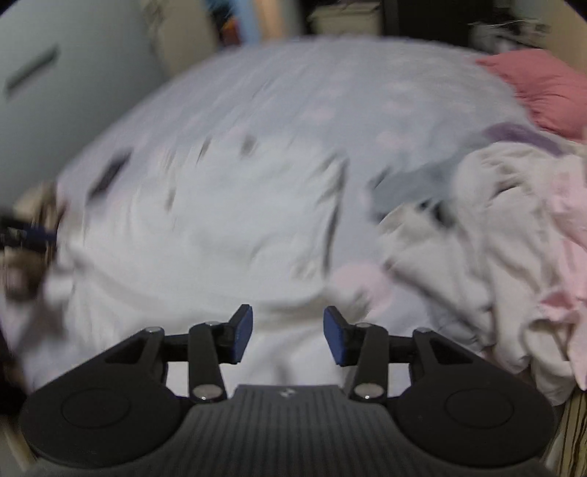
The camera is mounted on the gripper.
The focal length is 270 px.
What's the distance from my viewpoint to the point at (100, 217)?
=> ~43.9 cm
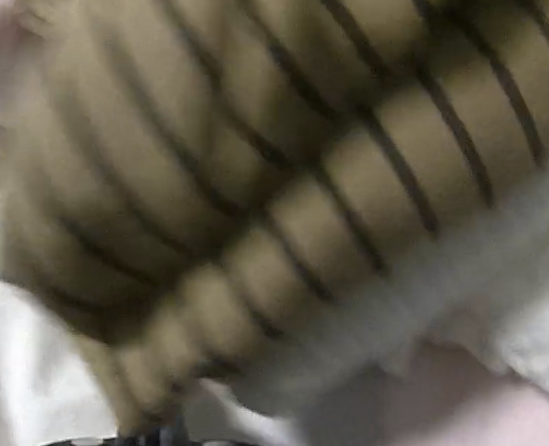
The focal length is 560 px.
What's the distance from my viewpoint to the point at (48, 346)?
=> ~17.9 cm
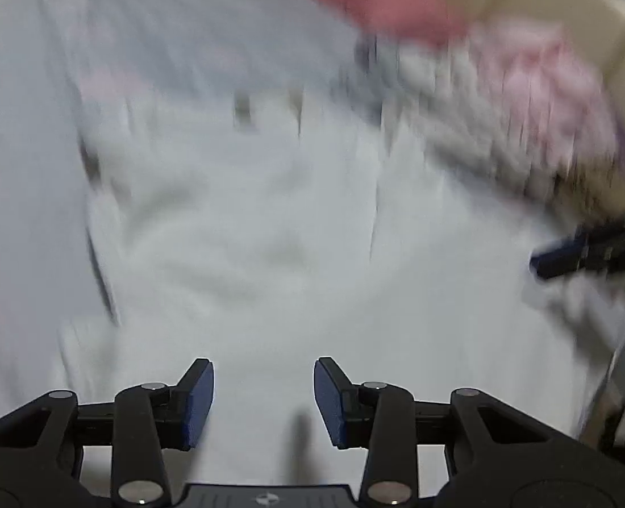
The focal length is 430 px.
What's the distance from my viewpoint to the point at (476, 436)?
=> ~7.7 cm
